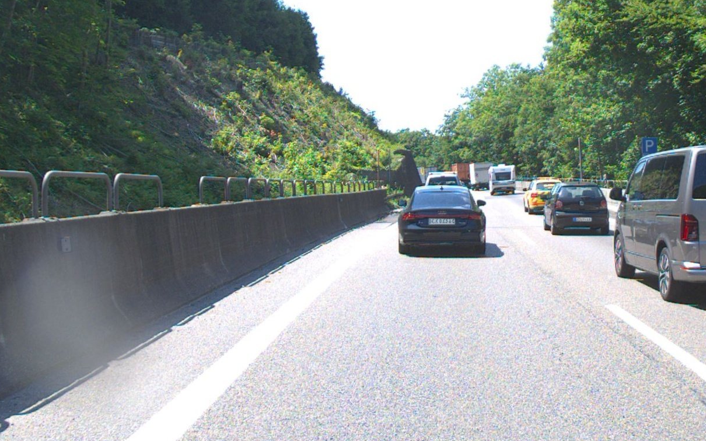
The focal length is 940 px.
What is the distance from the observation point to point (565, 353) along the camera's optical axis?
8.45 m

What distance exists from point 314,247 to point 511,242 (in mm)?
5141

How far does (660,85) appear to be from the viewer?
4701 cm

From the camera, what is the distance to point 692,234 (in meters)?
11.0

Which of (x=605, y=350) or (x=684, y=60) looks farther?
(x=684, y=60)

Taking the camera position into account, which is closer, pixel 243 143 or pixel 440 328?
pixel 440 328

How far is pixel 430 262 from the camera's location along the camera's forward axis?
1831 cm

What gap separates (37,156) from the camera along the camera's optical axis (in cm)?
3903

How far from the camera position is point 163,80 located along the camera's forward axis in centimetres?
5826

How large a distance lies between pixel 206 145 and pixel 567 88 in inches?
1058

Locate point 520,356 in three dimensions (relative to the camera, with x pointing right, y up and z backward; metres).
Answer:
(1.46, -1.14, -8.23)

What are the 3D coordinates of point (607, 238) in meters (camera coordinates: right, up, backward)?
(6.86, -0.47, -25.12)

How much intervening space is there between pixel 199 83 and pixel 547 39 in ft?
86.7

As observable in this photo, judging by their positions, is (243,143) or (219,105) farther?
(219,105)

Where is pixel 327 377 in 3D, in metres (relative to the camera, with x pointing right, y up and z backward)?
(-0.19, -1.16, -7.43)

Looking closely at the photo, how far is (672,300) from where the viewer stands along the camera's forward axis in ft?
39.3

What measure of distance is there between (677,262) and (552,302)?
1.66 metres

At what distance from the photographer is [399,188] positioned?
222 ft

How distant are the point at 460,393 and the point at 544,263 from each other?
36.8 ft

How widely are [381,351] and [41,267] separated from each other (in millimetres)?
3007

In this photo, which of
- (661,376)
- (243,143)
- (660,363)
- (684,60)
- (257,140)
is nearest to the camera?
(661,376)

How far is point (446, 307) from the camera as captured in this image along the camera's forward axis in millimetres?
11760

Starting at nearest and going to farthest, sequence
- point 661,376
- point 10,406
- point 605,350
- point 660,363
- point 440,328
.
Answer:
1. point 10,406
2. point 661,376
3. point 660,363
4. point 605,350
5. point 440,328
